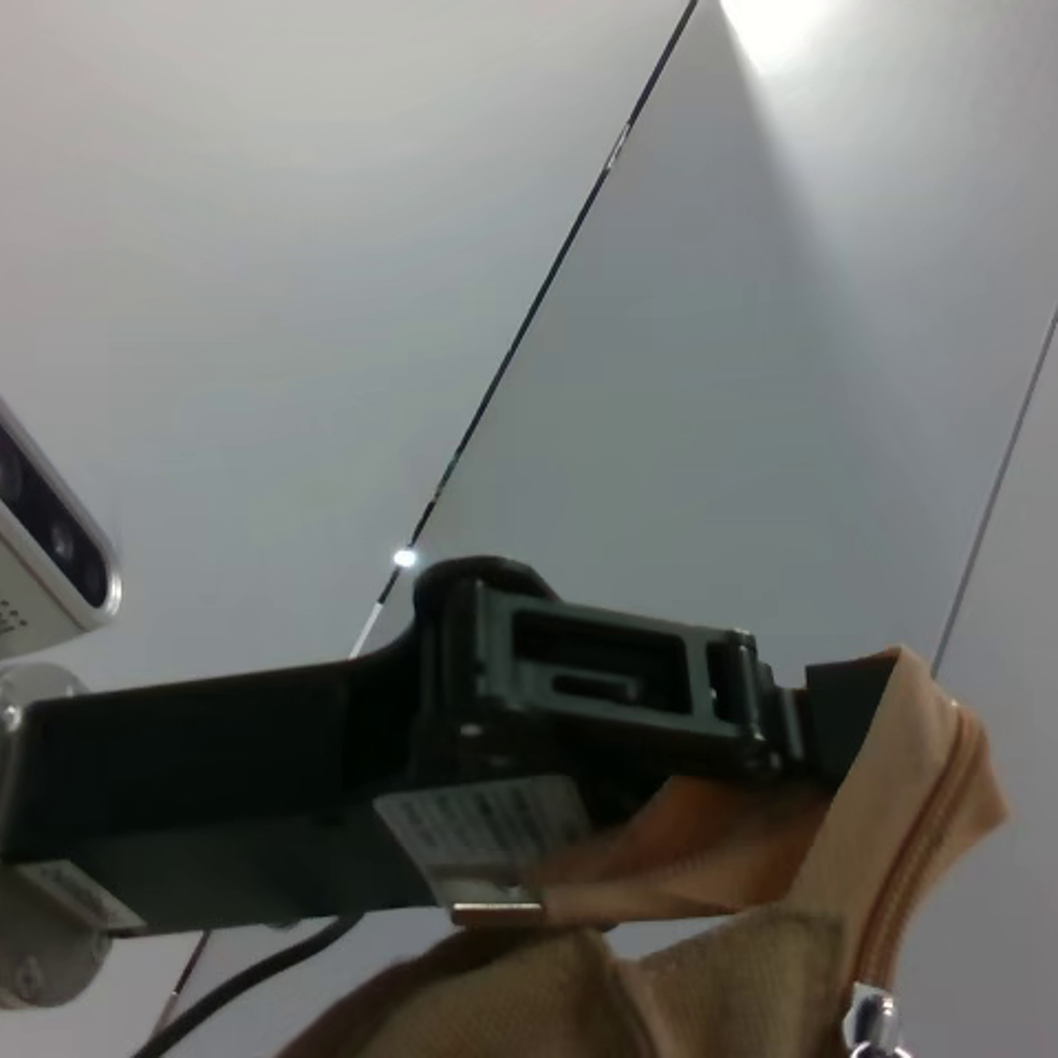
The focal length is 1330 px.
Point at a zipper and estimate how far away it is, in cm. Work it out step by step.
Position in the image: (900, 893)
Endpoints: (866, 982), (974, 719)
Apparent span = √((974 - 866)² + (982 - 719)²) = 284 px
Actual span ≈ 4.0 cm
Distance = focal length · actual span / apparent span = 1330 · 4.0 / 284 = 18.7 cm
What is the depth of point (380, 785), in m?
0.19
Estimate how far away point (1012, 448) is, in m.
0.63
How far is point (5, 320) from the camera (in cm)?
73.1
